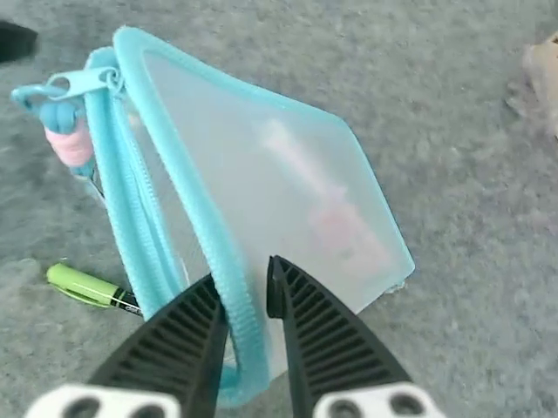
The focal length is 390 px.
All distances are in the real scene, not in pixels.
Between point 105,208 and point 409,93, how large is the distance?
24.1 cm

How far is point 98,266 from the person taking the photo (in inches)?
9.54

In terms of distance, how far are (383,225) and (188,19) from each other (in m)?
0.206

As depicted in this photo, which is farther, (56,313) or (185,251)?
(56,313)

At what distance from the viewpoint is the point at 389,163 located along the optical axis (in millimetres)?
298

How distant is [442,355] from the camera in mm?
273

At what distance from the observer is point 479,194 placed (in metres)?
0.307

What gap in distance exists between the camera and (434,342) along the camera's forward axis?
0.274 metres

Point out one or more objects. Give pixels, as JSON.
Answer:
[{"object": "translucent blue pouch", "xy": [279, 192]}]

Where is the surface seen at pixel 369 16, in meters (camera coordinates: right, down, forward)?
(0.067, -0.158, 0.324)

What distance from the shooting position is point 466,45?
1.104ft

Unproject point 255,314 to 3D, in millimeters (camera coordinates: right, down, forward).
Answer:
(-10, 32, 118)

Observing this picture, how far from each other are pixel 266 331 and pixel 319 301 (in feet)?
0.077

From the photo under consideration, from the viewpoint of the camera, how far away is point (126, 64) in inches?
5.06

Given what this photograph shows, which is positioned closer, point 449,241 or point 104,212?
point 104,212

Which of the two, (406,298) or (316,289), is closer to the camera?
(316,289)

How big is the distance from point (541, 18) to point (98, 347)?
44.9 centimetres

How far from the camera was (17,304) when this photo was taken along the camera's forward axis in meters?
0.229
